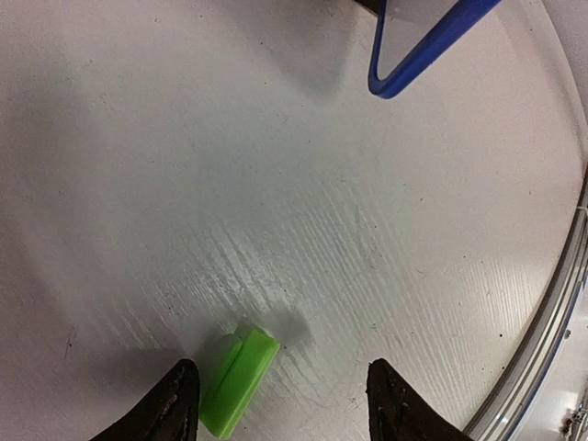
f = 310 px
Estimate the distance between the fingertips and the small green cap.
0.8 inches.

